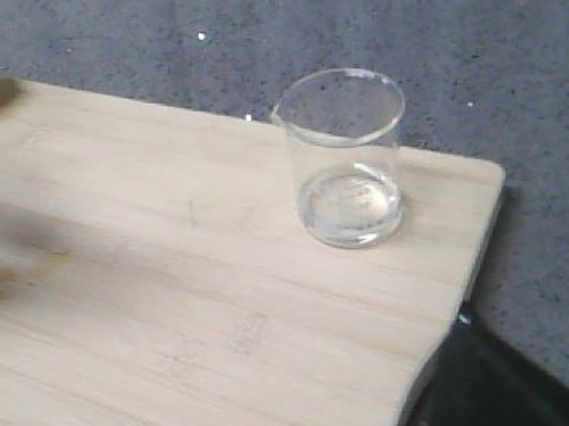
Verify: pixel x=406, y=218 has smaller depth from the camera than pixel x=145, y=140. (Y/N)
Y

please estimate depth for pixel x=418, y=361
29.2 cm

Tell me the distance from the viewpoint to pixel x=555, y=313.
32.4 cm

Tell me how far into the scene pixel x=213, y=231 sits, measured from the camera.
35.3 cm

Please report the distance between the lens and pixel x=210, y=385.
29.4 cm

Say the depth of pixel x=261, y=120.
43.9 cm

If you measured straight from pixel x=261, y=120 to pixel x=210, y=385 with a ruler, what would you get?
18.7 cm

